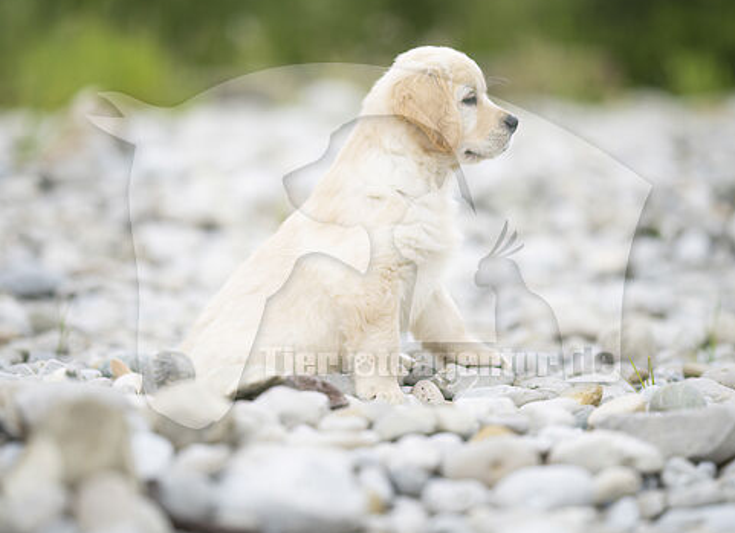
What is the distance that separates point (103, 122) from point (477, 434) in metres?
2.68

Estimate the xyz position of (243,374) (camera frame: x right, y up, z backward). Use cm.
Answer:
(-35, -31, -262)

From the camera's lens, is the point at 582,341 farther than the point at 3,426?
Yes

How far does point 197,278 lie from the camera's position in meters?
4.97

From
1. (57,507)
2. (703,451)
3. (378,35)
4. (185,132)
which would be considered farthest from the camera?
(378,35)

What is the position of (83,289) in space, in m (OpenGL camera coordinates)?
(-1.41, -0.11, -4.59)

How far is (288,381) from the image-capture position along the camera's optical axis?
2.57 m

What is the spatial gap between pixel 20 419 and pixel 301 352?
0.88 metres

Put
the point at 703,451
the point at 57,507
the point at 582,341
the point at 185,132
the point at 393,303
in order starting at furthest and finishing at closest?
the point at 185,132 > the point at 582,341 > the point at 393,303 > the point at 703,451 > the point at 57,507

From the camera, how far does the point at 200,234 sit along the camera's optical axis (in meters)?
5.69

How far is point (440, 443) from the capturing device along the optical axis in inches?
87.4

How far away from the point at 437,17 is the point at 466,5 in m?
0.43

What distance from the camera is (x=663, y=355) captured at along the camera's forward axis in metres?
3.65

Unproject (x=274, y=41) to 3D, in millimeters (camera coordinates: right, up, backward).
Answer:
(-1105, 2662, -10939)

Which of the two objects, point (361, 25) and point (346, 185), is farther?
point (361, 25)

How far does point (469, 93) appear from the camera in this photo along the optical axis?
296 centimetres

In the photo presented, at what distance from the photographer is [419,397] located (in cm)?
279

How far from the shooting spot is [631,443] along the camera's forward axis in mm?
2160

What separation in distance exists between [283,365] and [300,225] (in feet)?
1.51

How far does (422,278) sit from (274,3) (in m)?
9.50

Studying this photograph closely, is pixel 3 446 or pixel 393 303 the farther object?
pixel 393 303

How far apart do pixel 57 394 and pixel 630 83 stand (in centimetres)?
1066

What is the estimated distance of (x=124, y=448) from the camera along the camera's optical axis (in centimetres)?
191
